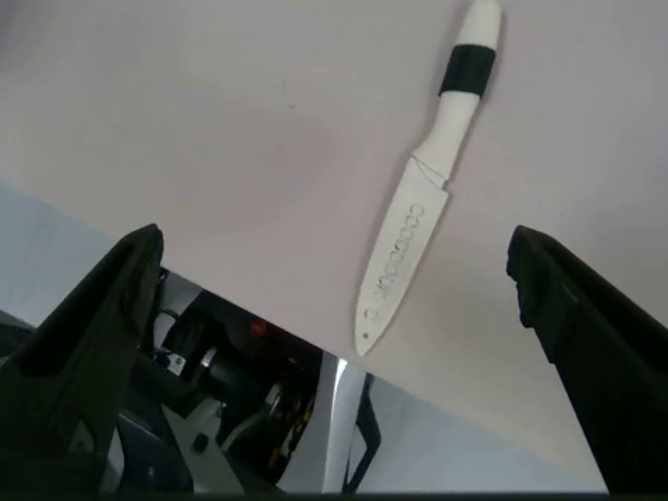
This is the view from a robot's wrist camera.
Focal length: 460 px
| Euclidean distance pixel (304, 464) to the white knife at (422, 221) | 769 millimetres |
| Euclidean distance pixel (198, 217) to pixel (447, 226) | 148 millimetres |
| Euclidean distance pixel (462, 368) to pixel (386, 50) | 180 millimetres |
| Euclidean distance pixel (42, 84) to pixel (362, 252) | 240 millimetres |
| camera depth of pixel (362, 252) | 263 millimetres |
| further back: the white knife at (422, 221) or pixel (304, 464) | pixel (304, 464) |
| camera range to pixel (198, 217) | 279 millimetres |
